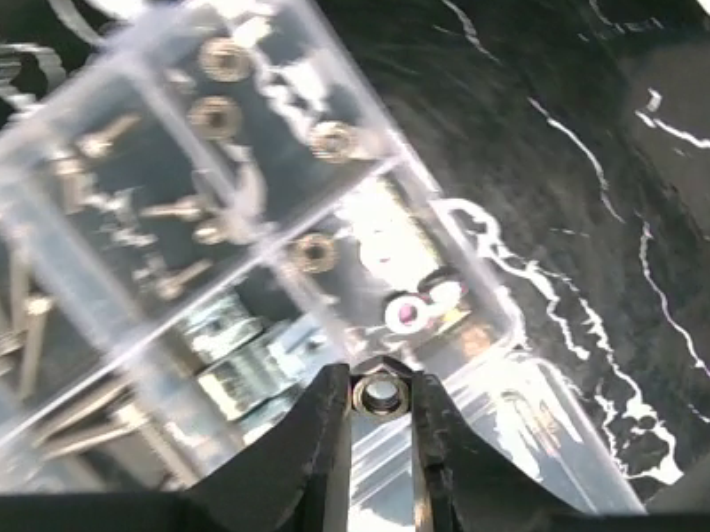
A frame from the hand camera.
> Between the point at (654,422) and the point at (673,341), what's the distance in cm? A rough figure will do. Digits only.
3
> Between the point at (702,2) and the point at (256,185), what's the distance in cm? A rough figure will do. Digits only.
16
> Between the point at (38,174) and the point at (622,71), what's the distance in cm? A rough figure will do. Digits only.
20
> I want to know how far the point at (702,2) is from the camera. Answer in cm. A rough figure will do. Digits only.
23
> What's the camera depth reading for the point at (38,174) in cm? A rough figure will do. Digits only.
22
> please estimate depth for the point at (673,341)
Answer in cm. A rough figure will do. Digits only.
25
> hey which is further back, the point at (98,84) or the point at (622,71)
point at (622,71)
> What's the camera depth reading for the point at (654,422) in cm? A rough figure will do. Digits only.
25
